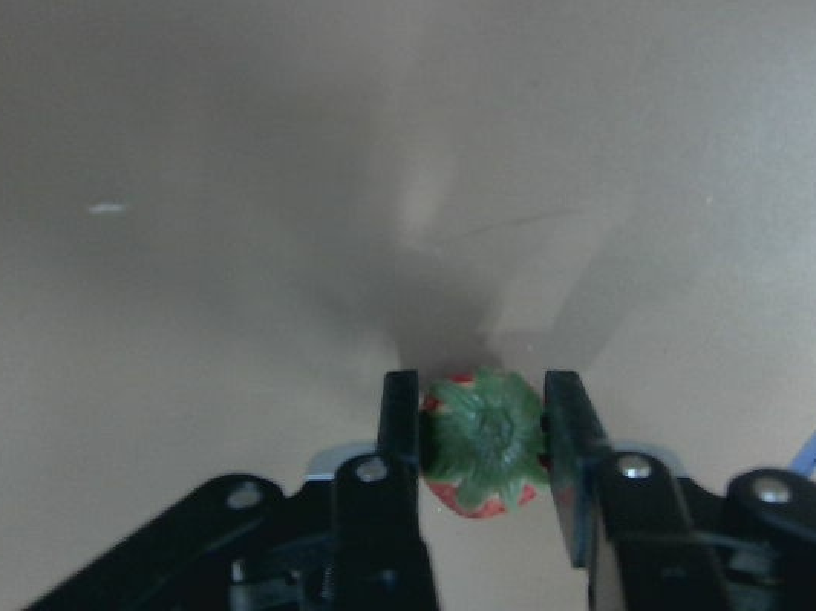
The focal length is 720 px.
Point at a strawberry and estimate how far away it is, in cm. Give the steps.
Location: (484, 438)
Edge pixels: (480, 371), (487, 516)
Size in pixels = sqrt((487 - 480)**2 + (516 - 371)**2) = 145 px
Actual size ~ 3.0 cm
Depth = focal length * actual size / size in pixels = 720 * 3.0 / 145 = 14.9 cm
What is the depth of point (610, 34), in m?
0.12
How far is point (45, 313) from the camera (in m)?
0.14
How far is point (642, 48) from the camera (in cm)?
12.6
